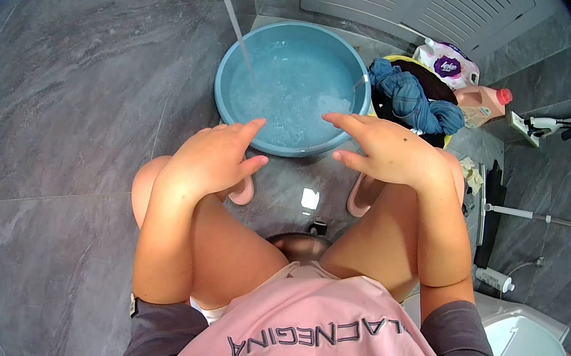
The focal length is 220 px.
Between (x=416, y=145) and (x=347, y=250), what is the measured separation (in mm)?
268

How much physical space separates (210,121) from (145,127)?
12.74 inches

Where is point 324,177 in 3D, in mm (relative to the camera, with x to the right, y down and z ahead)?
(135, -3, 761)

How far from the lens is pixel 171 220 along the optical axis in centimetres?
21.4

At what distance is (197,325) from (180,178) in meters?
0.190

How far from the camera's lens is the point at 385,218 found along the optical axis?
34.4 cm

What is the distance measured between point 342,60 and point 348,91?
4.86 inches

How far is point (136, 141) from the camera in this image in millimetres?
337

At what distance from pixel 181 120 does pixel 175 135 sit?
4.2 centimetres

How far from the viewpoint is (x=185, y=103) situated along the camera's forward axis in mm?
487

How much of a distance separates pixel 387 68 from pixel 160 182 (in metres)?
0.694

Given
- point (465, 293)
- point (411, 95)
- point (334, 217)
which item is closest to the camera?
point (465, 293)

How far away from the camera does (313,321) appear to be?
242 mm

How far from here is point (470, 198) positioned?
729mm

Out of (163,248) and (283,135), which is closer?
(163,248)

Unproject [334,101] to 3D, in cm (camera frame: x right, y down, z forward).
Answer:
(16.3, -25.8, 70.2)

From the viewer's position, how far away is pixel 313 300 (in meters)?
0.264

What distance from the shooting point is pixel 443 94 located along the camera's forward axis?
56.8 centimetres

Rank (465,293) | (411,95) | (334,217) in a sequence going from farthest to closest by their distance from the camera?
(334,217), (411,95), (465,293)

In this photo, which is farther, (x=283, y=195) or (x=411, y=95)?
(x=283, y=195)

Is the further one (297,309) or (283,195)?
(283,195)

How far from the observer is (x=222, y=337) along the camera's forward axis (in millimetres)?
195

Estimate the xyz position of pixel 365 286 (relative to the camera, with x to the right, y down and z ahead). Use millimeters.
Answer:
(136, 180, 326)
